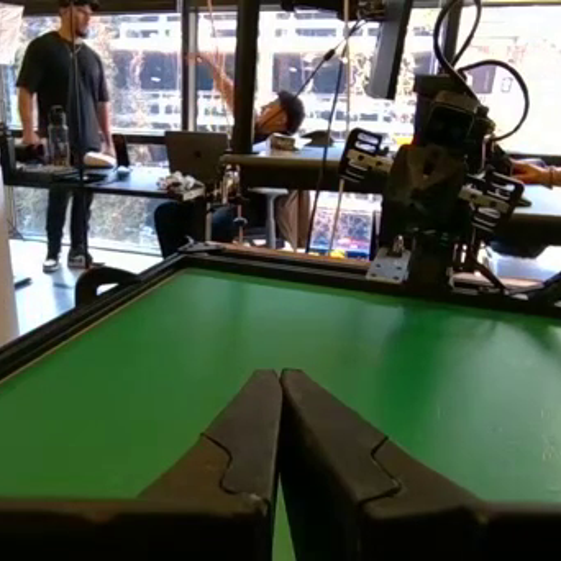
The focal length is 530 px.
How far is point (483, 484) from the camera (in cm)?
37.7
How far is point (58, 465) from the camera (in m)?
0.384
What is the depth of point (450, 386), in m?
0.510
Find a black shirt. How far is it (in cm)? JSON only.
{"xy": [46, 74], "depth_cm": 261.5}
